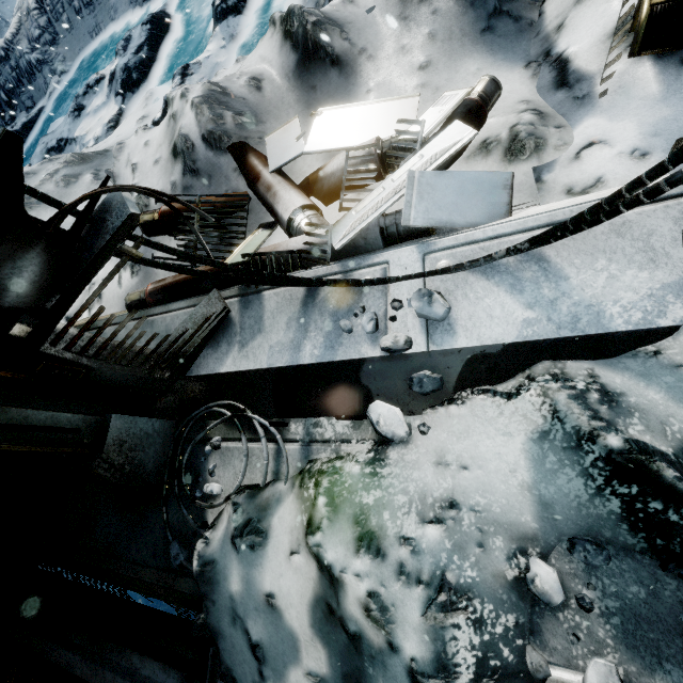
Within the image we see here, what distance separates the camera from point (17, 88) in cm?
1111

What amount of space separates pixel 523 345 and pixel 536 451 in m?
0.44

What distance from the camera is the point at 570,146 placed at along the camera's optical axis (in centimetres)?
189

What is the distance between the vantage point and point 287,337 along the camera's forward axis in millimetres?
2027

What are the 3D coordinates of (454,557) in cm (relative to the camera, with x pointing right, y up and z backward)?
(40, -76, -121)

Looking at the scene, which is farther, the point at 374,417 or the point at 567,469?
the point at 374,417

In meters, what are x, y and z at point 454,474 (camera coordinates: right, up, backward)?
(0.44, -0.52, -1.34)

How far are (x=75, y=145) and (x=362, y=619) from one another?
10.8 m

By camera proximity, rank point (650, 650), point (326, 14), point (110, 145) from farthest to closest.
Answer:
1. point (110, 145)
2. point (326, 14)
3. point (650, 650)

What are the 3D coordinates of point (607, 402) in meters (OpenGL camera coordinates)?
(0.89, -0.20, -1.14)

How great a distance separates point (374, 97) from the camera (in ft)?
9.42

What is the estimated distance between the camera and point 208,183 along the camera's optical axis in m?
3.19

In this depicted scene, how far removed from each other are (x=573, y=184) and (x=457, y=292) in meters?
0.89

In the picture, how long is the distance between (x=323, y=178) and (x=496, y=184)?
116cm

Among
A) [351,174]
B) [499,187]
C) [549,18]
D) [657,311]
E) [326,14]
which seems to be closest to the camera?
[657,311]

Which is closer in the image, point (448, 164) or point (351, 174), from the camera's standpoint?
point (448, 164)

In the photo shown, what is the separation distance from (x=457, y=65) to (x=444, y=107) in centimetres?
90

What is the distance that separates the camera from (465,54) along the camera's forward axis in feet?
8.55

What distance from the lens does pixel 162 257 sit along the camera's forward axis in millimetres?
3039

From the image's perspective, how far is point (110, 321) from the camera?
184 centimetres

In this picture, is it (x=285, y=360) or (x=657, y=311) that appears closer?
(x=657, y=311)

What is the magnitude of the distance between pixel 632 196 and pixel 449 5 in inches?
106

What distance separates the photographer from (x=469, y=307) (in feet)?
5.22
